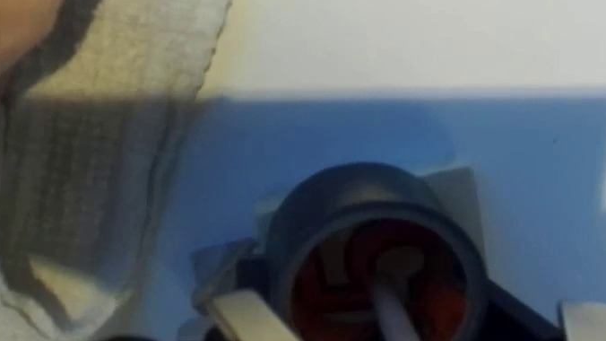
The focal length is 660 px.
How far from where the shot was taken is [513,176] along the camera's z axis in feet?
0.56

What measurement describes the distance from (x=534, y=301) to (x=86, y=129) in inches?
4.98

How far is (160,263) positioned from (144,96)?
0.156 ft

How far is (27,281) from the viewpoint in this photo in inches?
6.71

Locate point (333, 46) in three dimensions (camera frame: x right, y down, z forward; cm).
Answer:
(0.7, -3.0, 16.0)

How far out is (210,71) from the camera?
0.16m

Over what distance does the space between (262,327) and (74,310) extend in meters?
0.08

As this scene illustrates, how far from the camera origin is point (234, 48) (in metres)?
0.16

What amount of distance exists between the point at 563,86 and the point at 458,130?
0.03 meters

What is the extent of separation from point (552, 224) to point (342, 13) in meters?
0.08

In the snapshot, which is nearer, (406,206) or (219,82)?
(406,206)

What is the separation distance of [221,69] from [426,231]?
0.06 metres

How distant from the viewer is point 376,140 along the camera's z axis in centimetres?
16.8

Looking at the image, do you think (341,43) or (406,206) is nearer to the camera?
(406,206)

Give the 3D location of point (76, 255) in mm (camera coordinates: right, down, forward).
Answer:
(-61, 23, 170)

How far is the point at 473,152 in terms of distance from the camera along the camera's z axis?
169 millimetres

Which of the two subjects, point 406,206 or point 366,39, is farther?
point 366,39

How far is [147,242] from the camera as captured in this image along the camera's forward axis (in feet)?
0.57

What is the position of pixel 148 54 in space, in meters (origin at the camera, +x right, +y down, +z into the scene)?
(-0.037, -0.028, 0.155)

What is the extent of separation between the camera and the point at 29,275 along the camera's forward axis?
0.563 feet

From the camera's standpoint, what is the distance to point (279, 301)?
0.449ft
